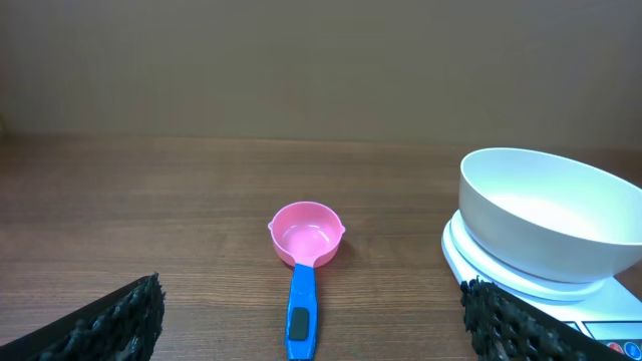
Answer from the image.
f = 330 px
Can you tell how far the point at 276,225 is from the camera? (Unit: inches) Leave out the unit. 13.4
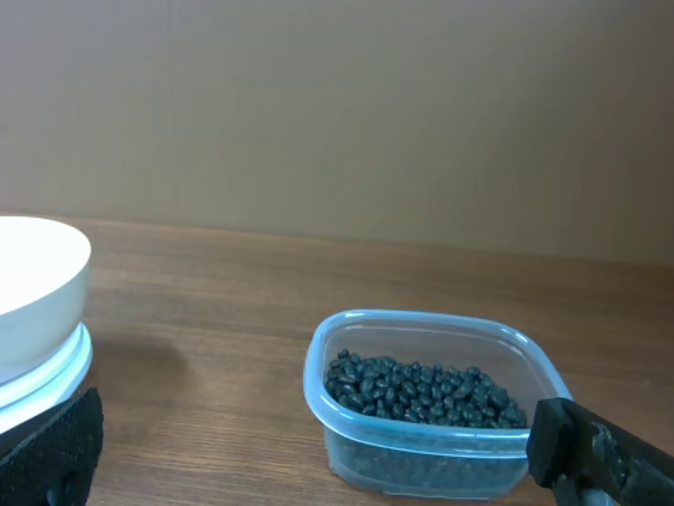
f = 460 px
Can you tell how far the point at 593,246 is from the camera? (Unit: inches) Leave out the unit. 24.8
